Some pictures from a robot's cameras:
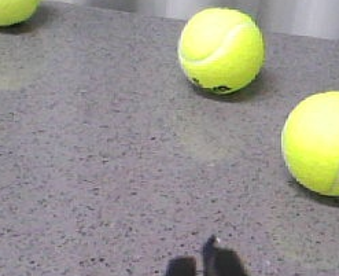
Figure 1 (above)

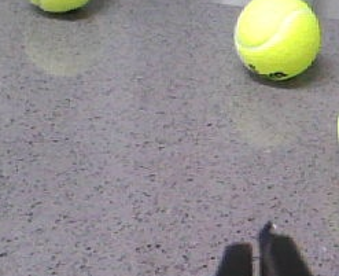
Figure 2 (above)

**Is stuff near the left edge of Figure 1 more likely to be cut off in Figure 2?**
no

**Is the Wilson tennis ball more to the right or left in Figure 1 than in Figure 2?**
left

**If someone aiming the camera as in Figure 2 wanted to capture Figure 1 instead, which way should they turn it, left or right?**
right

